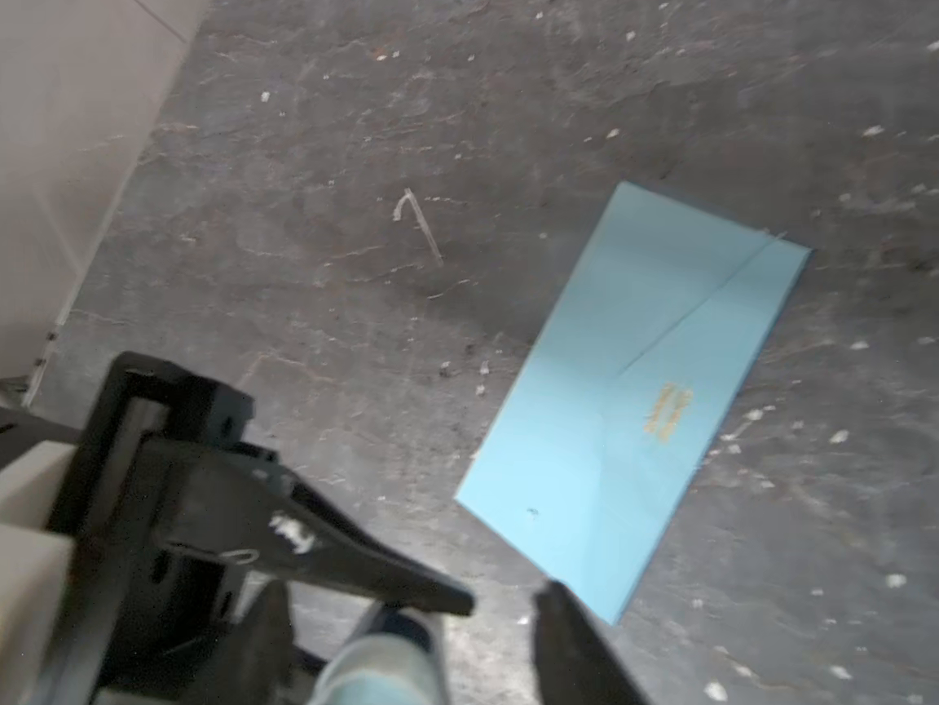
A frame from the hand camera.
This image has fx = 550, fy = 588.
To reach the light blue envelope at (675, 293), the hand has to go right.
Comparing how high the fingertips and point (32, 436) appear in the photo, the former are lower.
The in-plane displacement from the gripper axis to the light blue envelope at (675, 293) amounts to 157 millimeters to the right and 59 millimeters down.
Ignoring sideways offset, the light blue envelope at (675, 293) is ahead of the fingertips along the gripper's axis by 227 millimeters.
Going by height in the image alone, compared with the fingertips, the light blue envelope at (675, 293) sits higher.
